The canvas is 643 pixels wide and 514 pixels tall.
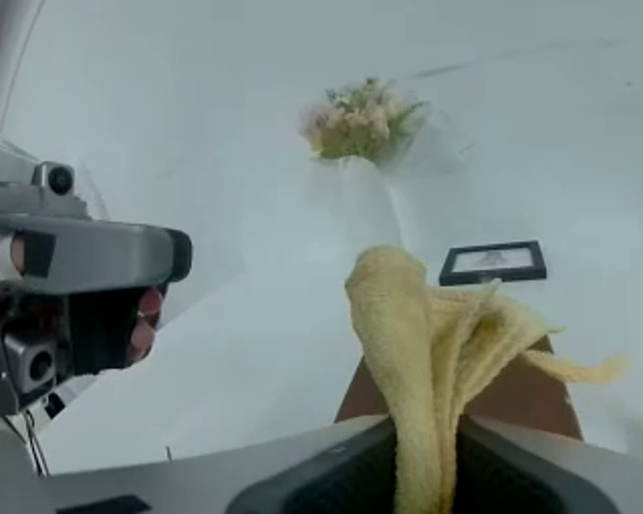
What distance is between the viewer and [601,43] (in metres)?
0.26

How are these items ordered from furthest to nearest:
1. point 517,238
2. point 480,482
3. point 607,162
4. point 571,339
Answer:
point 517,238 > point 607,162 > point 571,339 > point 480,482

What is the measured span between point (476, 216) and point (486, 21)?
0.33m

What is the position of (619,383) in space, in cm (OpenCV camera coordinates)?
(23.1, 10.8, 15.4)

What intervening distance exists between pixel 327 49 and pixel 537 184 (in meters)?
0.44

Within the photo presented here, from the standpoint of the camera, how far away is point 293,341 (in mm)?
433

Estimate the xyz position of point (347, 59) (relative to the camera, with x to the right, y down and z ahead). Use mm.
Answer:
(25, -347, 496)

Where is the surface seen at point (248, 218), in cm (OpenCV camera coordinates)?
(-17.7, -9.1, 77.3)

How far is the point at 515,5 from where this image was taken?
316mm

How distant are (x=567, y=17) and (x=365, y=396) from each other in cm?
55.8

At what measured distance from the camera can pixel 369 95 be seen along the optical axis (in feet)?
1.45

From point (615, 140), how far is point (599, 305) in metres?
0.28

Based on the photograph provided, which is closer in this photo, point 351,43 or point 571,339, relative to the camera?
point 571,339

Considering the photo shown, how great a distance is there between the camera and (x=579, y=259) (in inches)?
13.03

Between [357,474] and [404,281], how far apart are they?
0.06 m

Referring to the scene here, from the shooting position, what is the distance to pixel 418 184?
0.51 m

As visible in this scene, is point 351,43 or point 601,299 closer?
point 601,299

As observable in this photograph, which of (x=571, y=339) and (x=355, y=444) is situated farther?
(x=571, y=339)

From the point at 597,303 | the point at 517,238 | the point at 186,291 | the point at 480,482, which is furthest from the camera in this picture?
the point at 186,291

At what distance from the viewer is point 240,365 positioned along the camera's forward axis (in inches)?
16.81

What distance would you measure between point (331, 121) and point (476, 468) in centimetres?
45.4

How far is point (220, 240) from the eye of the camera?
34.19 inches

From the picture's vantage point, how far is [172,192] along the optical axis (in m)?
0.91
